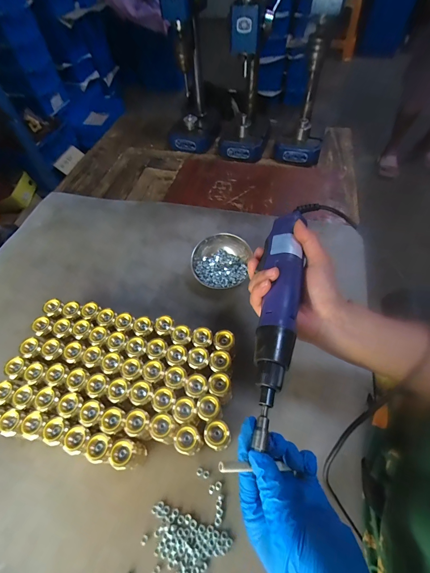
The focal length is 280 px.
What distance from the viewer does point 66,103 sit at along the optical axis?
4.786 feet

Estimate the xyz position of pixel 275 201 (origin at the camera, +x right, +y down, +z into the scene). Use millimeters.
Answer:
(144, -201, 656)

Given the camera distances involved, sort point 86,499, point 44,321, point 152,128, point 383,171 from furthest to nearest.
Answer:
1. point 383,171
2. point 152,128
3. point 44,321
4. point 86,499

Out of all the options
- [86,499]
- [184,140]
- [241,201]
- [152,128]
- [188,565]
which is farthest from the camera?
[152,128]

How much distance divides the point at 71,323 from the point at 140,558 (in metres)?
0.317

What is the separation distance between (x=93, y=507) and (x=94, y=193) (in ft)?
2.194

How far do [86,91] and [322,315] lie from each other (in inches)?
80.33

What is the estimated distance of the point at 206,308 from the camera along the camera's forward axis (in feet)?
1.654

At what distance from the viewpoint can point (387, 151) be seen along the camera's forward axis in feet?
4.683

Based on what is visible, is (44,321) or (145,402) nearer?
(145,402)

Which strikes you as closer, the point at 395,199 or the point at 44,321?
the point at 44,321

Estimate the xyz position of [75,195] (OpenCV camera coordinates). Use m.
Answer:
(-0.354, -0.233, 0.703)

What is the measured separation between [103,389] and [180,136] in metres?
0.706

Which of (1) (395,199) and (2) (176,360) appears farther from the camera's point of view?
(1) (395,199)

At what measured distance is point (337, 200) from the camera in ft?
2.152

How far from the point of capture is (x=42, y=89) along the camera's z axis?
1.335 meters

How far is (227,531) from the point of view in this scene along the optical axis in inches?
13.04

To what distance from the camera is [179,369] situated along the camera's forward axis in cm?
39.1

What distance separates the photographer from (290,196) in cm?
66.4

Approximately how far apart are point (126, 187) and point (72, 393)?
0.546 metres

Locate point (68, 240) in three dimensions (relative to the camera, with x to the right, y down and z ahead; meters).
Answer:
(-0.324, -0.102, 0.611)

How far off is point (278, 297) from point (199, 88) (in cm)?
79.2

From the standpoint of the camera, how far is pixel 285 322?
0.871 ft
